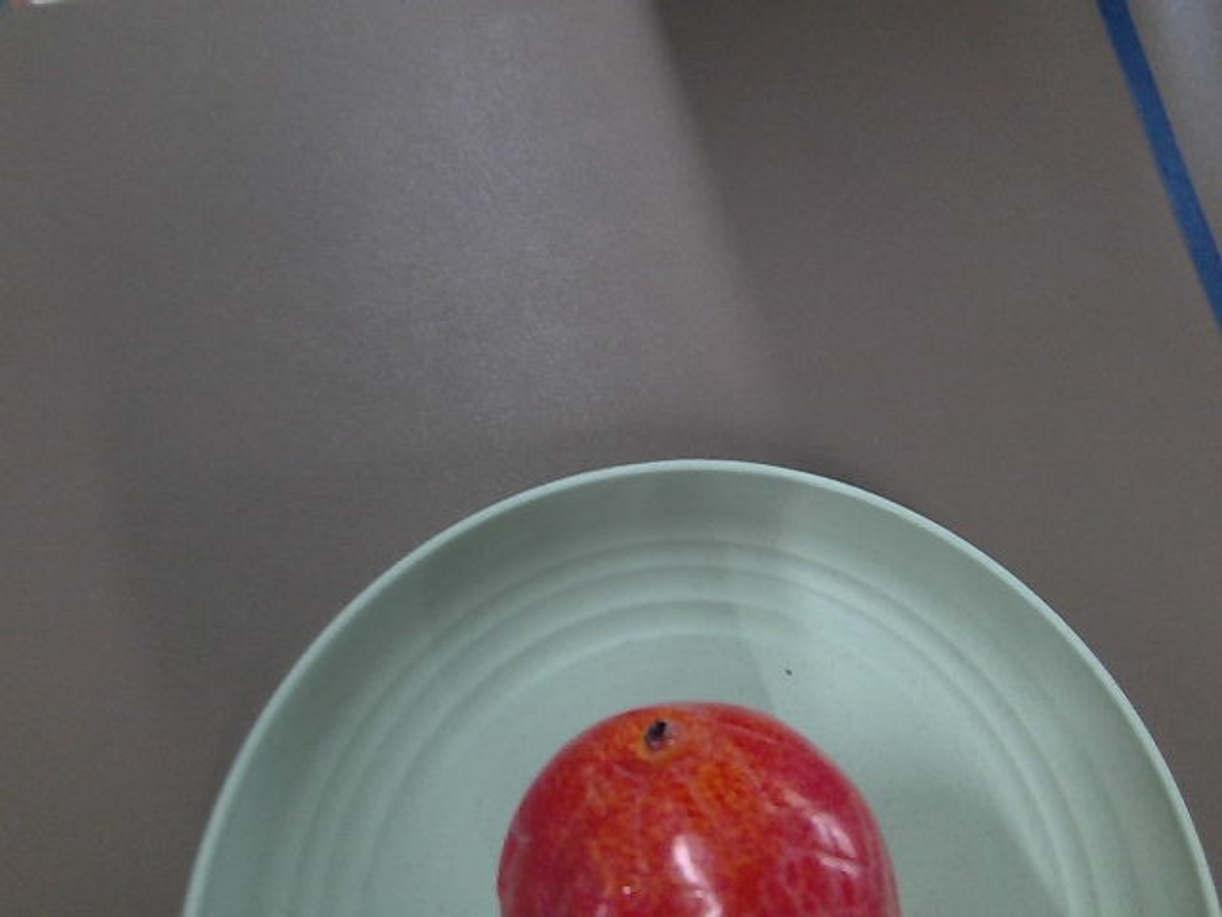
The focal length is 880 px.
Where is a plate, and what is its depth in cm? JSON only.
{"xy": [787, 593], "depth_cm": 22.5}
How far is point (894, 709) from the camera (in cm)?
22.3
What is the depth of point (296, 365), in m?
0.240
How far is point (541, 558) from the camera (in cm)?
21.5
